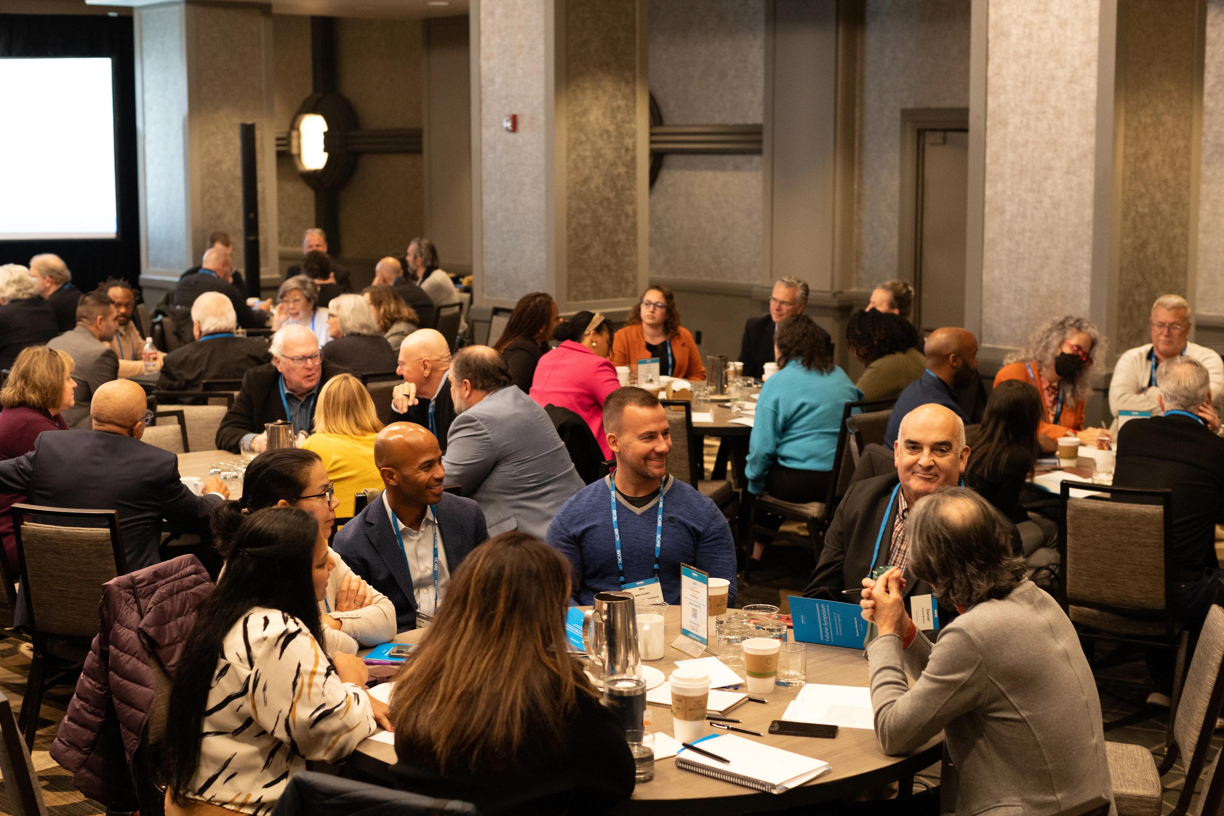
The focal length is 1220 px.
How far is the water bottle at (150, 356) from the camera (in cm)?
719.5
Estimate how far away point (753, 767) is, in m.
2.30
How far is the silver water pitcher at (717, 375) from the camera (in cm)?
687.1
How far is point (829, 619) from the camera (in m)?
2.98
